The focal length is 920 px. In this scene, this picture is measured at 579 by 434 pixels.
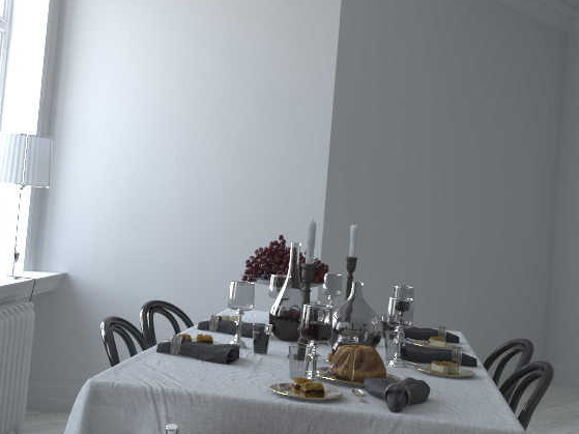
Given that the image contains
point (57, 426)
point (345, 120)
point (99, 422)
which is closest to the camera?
point (99, 422)

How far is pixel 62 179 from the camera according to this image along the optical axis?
551 centimetres

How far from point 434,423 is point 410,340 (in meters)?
1.46

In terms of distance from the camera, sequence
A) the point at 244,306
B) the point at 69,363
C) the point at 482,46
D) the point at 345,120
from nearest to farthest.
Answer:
1. the point at 244,306
2. the point at 69,363
3. the point at 345,120
4. the point at 482,46

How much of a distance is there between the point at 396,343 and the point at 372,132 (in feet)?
11.2

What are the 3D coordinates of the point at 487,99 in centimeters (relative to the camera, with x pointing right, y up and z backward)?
(158, 94, -742)

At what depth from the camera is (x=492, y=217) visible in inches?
299

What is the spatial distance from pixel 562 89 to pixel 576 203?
1050mm

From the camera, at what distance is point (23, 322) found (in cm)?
461

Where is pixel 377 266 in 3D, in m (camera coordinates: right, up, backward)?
(0.60, -0.34, -6.36)

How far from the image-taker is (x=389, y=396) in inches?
88.9

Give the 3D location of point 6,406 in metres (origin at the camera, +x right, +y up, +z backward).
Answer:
(-1.38, -0.92, -4.46)

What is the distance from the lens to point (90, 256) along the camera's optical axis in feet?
18.2

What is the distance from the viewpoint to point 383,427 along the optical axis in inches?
85.7

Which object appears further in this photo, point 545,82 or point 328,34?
point 545,82

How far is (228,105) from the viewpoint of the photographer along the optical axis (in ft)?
18.8

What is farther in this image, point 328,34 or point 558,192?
point 558,192

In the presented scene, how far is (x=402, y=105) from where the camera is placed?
6.48m

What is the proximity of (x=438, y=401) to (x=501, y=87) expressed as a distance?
18.2 ft

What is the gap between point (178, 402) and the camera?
2229mm

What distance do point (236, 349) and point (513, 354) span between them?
1251mm

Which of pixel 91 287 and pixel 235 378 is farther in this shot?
pixel 91 287

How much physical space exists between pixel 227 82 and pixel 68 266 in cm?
150
